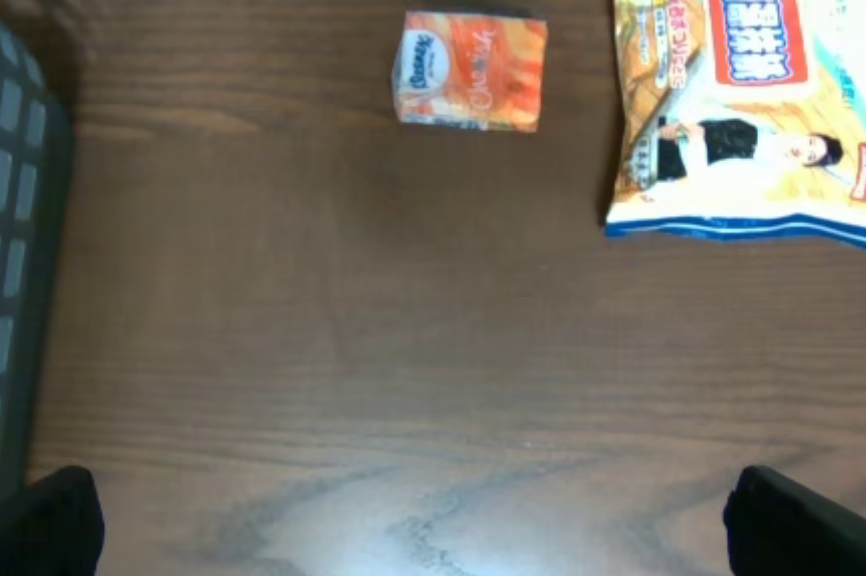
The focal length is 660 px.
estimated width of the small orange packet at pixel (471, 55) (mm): 73
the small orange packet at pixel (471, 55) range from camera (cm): 32.8
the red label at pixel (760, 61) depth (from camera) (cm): 31.0
